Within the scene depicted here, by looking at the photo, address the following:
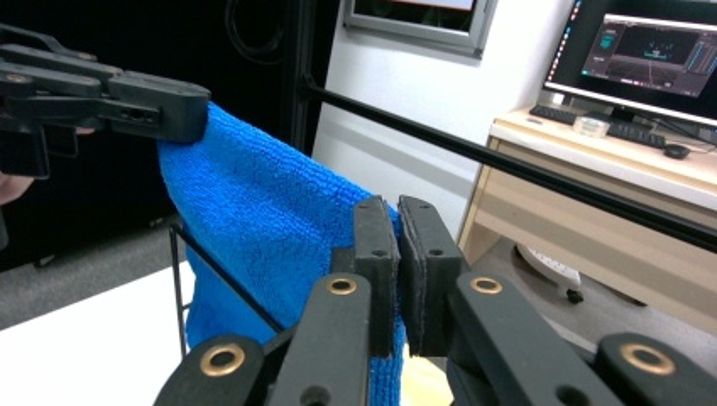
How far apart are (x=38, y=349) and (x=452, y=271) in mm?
547

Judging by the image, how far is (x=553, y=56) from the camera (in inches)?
57.35

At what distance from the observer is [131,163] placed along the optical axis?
141.3 cm

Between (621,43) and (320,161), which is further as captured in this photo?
(320,161)

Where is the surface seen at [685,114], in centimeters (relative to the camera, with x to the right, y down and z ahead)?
(110.7, -29.9, 123.2)

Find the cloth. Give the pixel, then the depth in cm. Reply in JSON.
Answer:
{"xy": [254, 220], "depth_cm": 16.3}

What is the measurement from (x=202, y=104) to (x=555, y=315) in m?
1.67

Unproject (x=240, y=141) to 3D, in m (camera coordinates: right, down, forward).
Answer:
(-0.053, -0.028, 0.166)

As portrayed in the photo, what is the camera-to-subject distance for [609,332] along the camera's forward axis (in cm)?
145.1

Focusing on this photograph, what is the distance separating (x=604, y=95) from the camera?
4.505 ft

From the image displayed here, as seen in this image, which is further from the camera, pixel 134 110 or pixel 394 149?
pixel 394 149

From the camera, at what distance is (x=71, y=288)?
4.215ft

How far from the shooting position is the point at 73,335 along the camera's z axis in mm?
445

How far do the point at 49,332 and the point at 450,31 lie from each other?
1291mm

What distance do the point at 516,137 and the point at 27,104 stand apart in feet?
4.16

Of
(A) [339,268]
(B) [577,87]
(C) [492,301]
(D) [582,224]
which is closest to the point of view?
(C) [492,301]

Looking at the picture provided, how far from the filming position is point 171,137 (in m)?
0.17

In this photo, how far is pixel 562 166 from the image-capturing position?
3.776 feet
